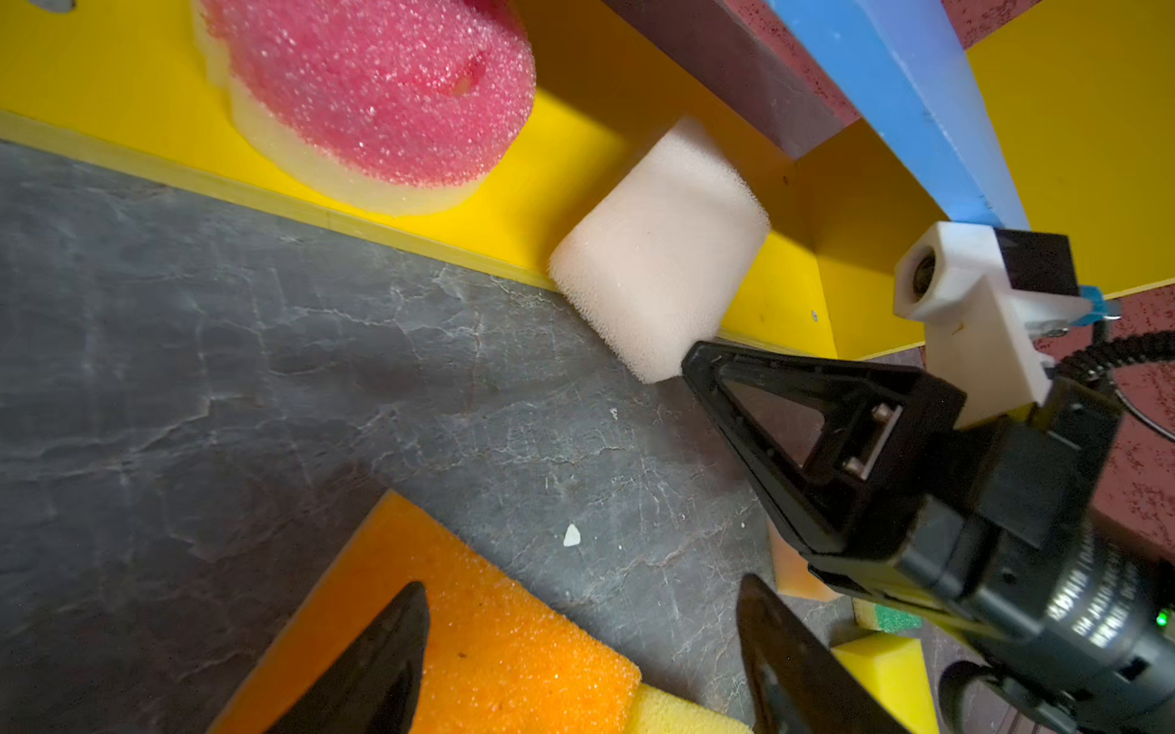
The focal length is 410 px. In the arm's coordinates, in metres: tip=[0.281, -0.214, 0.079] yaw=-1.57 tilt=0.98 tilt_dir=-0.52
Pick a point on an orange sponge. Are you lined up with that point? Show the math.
Orange sponge: pixel (496, 635)
Going straight down, the gripper lands at: (485, 581)
Offset right in the image ≈ 0.005 m
Offset up in the image ≈ -0.015 m
Image right, in the arm's axes = (cos(yaw), sin(yaw)) = (cos(-1.57), sin(-1.57)) = (0.001, -1.000)
Image up, in the arm's axes = (-sin(yaw), cos(yaw)) = (1.000, 0.001)
Move = offset right * image right + offset up * image up = 0.005 * (0.001, -1.000) + (-0.015) * (1.000, 0.001) = (-0.015, -0.005) m
Goal = tip + move = (0.281, -0.214) + (-0.015, -0.005) = (0.266, -0.219) m
Distance to move = sqrt((-0.015)^2 + (-0.005)^2) = 0.016 m
Lined up (within 0.02 m)? 0.016 < 0.02, so yes
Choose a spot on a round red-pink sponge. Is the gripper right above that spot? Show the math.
Round red-pink sponge: pixel (375, 95)
Going straight down, the gripper lands at: (485, 581)
Offset right in the image ≈ -0.057 m
Offset up in the image ≈ 0.124 m
Image right, in the arm's axes = (cos(yaw), sin(yaw)) = (cos(-1.57), sin(-1.57)) = (0.001, -1.000)
Image up, in the arm's axes = (-sin(yaw), cos(yaw)) = (1.000, 0.001)
Move = offset right * image right + offset up * image up = -0.057 * (0.001, -1.000) + 0.124 * (1.000, 0.001) = (0.124, 0.057) m
Goal = tip + move = (0.281, -0.214) + (0.124, 0.057) = (0.405, -0.157) m
Distance to move = sqrt(0.124^2 + 0.057^2) = 0.136 m
Lined up (within 0.02 m)? 0.136 >= 0.02, so no
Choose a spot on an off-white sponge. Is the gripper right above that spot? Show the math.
Off-white sponge: pixel (661, 248)
Going straight down, the gripper lands at: (485, 581)
Offset right in the image ≈ 0.061 m
Offset up in the image ≈ 0.124 m
Image right, in the arm's axes = (cos(yaw), sin(yaw)) = (cos(-1.57), sin(-1.57)) = (0.001, -1.000)
Image up, in the arm's axes = (-sin(yaw), cos(yaw)) = (1.000, 0.001)
Move = offset right * image right + offset up * image up = 0.061 * (0.001, -1.000) + 0.124 * (1.000, 0.001) = (0.124, -0.061) m
Goal = tip + move = (0.281, -0.214) + (0.124, -0.061) = (0.405, -0.275) m
Distance to move = sqrt(0.124^2 + (-0.061)^2) = 0.138 m
Lined up (within 0.02 m)? 0.138 >= 0.02, so no
